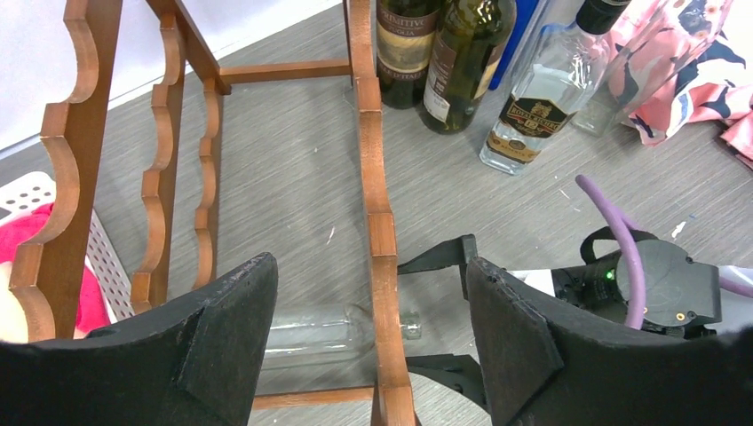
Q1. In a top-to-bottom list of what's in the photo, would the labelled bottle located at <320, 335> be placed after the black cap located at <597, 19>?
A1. Yes

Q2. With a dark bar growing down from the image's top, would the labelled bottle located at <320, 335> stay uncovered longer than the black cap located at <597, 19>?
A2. Yes

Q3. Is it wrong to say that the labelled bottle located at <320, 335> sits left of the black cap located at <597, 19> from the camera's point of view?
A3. No

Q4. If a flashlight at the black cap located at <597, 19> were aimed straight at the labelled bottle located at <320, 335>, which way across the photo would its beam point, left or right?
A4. Left

